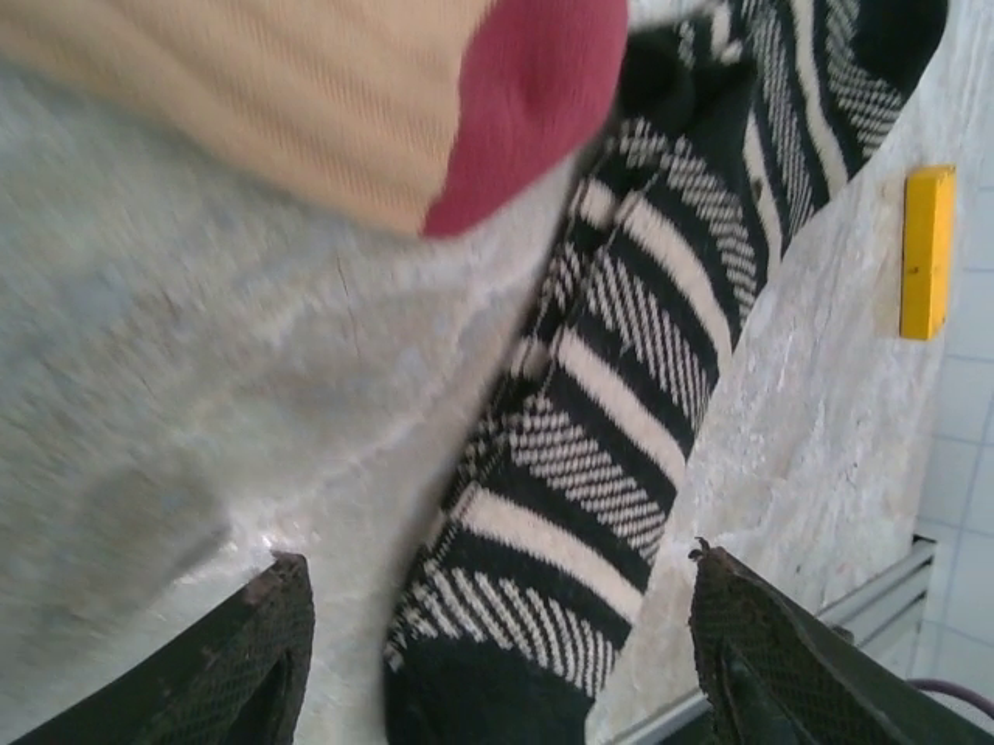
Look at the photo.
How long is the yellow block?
3.7 inches
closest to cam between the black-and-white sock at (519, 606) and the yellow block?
The black-and-white sock
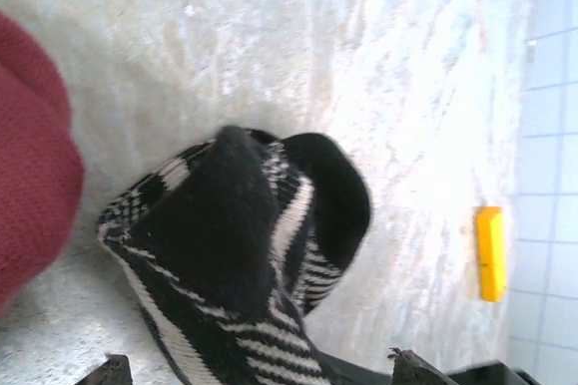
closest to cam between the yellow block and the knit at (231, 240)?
The knit
